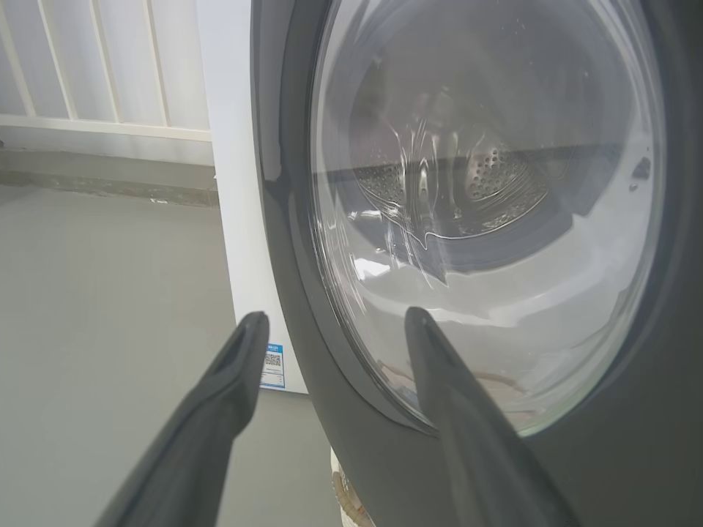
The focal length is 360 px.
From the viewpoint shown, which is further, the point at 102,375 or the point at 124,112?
the point at 124,112

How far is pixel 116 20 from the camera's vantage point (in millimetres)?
934

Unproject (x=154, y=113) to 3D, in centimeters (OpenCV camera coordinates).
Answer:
(-60.3, -45.7, 107.1)

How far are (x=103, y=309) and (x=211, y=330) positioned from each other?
241mm

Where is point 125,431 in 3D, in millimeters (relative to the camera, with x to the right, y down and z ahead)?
(-344, 256, 537)

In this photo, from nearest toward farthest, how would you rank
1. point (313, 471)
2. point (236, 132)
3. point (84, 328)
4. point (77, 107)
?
point (236, 132)
point (313, 471)
point (84, 328)
point (77, 107)

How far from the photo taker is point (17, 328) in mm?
670

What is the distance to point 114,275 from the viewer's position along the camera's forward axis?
0.814m

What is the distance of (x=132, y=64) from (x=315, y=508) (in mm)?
1190

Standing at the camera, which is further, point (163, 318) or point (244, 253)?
point (163, 318)

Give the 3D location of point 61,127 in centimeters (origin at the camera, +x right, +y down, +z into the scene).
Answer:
(-94.1, -44.0, 111.0)

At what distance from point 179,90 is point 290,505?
1.086m

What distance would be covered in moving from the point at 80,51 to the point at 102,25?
11.0cm

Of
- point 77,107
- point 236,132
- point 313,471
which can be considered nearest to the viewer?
point 236,132

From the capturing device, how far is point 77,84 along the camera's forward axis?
1.035m

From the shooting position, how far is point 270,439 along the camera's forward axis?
1.813ft

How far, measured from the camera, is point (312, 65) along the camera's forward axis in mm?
322

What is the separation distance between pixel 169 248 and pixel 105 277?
0.535ft

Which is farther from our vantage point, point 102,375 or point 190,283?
point 190,283

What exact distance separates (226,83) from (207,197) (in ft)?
2.605

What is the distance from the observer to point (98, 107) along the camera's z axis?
3.505 ft

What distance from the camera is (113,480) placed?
475 mm

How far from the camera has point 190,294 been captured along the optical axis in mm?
792
